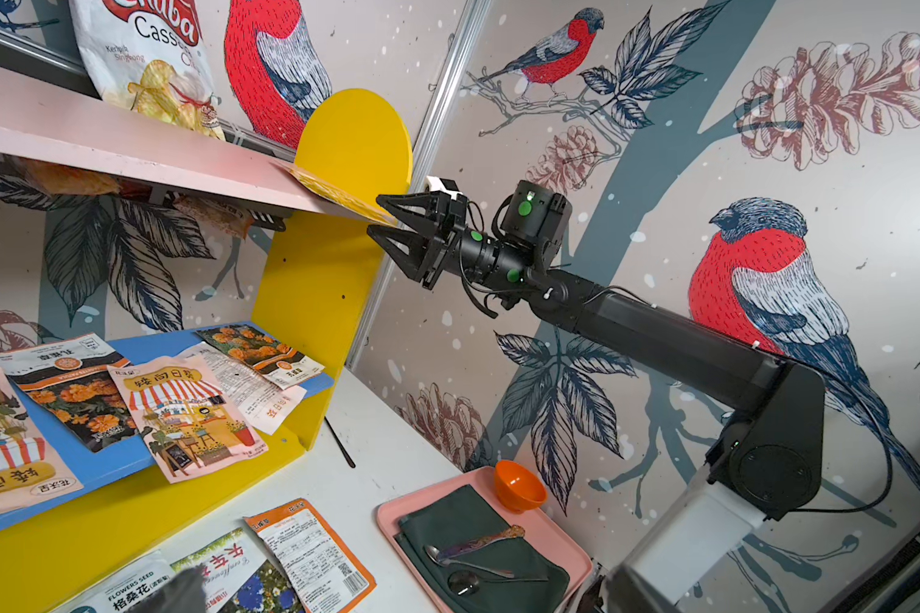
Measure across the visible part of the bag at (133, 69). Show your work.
Actual size ~ 14.6 cm
Opposite edges: (92, 80), (205, 52)
Size in the image = sqrt((205 - 92)**2 + (80 - 52)**2) = 116 px
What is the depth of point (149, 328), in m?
0.74
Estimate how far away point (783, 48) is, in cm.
60.6
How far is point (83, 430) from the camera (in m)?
0.39
